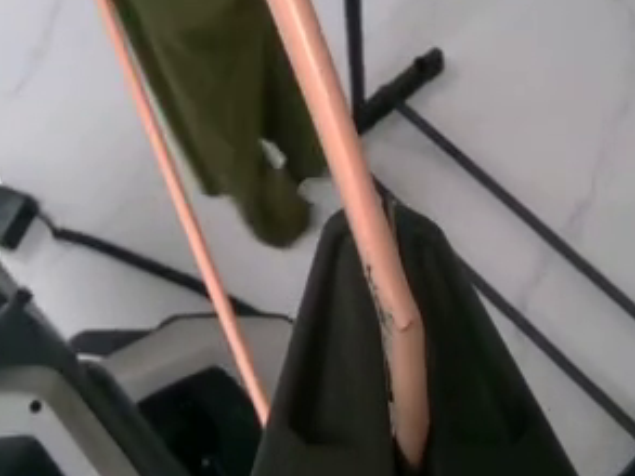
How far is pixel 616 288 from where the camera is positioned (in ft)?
3.725

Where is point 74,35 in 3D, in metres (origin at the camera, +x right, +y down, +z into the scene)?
(-0.496, -0.413, 1.429)

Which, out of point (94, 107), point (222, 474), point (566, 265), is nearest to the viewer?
point (222, 474)

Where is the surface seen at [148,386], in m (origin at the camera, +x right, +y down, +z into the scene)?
(-0.212, 0.185, 0.872)

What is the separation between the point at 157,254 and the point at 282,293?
232 mm

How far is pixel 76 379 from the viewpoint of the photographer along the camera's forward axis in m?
0.431

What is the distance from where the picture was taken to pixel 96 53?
1.406m

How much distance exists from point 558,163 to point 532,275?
0.732 feet

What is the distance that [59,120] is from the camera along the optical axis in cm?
134.5

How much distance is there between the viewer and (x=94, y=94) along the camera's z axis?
1364 millimetres

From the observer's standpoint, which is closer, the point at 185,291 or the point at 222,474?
the point at 222,474

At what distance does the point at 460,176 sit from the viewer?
1247 mm

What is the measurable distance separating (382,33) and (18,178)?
0.749 meters

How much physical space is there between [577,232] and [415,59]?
1.412 feet

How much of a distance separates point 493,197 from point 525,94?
23.0 cm

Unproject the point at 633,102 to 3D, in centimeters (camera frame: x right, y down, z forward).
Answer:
(57.6, -24.7, 128.0)

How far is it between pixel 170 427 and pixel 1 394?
0.493 meters

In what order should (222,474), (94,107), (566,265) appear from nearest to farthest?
(222,474) → (566,265) → (94,107)

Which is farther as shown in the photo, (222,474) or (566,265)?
(566,265)

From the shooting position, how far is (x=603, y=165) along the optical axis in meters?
1.235

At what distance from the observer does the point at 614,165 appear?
1233 mm

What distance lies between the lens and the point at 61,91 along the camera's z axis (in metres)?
1.372
